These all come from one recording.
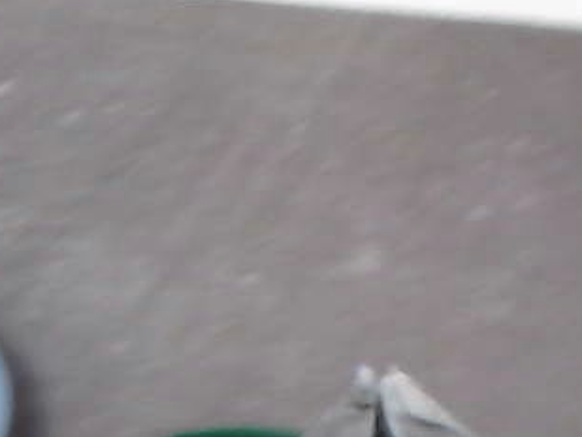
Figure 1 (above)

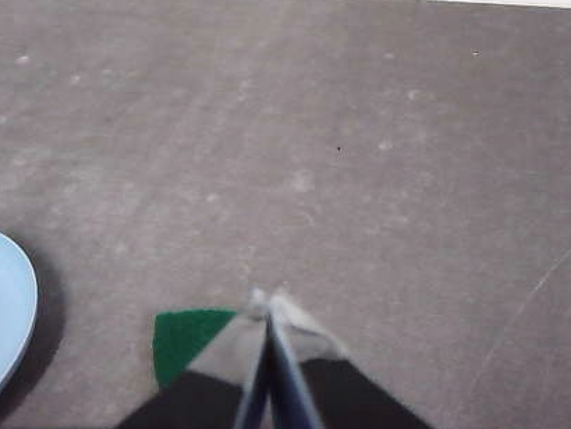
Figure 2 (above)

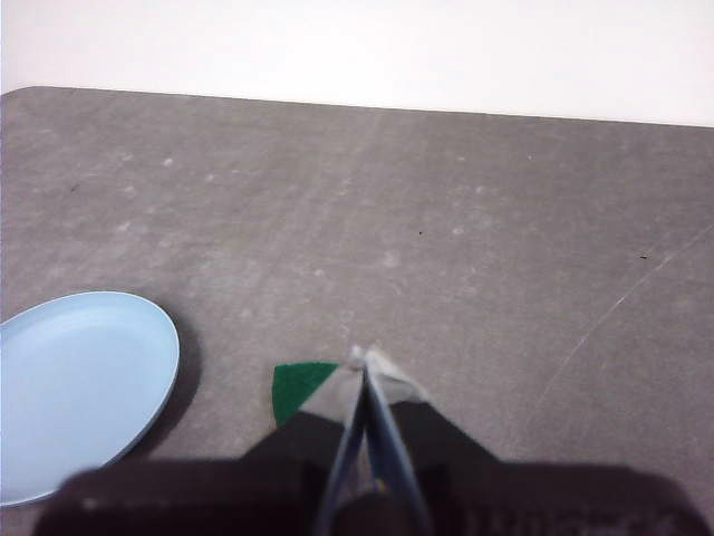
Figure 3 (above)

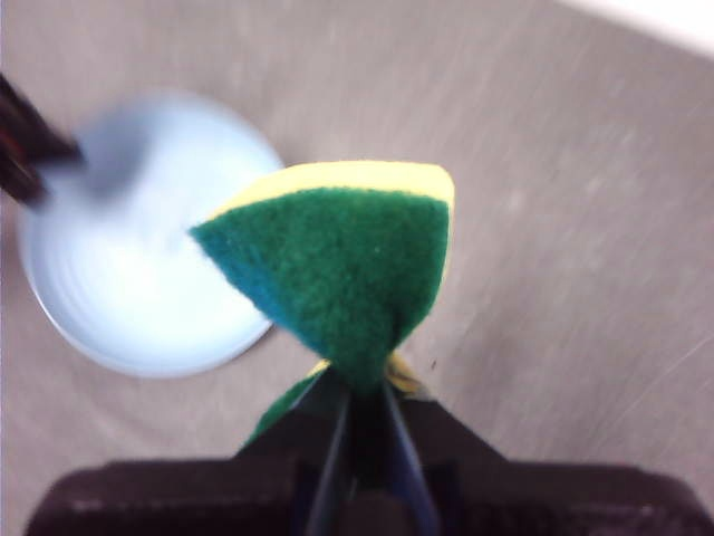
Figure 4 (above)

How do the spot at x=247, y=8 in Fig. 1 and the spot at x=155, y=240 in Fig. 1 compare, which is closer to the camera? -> the spot at x=155, y=240 in Fig. 1
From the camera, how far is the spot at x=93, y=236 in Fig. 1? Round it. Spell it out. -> fifty-seven centimetres
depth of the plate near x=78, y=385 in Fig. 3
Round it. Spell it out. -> forty-two centimetres
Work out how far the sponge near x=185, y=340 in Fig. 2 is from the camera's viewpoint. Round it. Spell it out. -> thirty-eight centimetres
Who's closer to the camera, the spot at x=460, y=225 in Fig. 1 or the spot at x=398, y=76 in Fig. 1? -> the spot at x=460, y=225 in Fig. 1
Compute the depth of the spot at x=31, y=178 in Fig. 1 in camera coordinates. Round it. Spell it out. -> sixty-three centimetres
